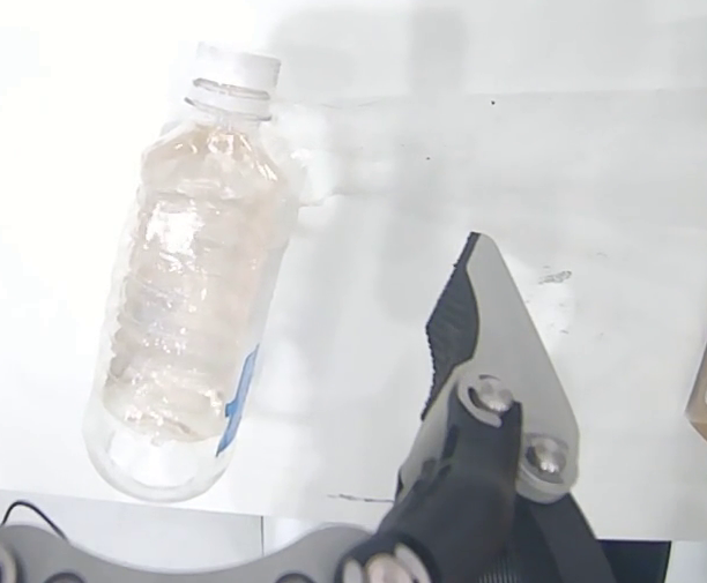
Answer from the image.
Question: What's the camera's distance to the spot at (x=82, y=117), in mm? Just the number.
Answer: 211

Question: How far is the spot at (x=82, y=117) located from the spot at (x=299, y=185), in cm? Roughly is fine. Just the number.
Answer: 10

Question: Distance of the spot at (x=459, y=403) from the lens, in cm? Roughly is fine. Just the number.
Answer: 10

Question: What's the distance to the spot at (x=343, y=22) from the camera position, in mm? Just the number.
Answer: 211

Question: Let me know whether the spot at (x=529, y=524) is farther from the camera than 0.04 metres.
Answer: yes

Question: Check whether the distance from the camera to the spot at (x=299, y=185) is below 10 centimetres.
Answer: no

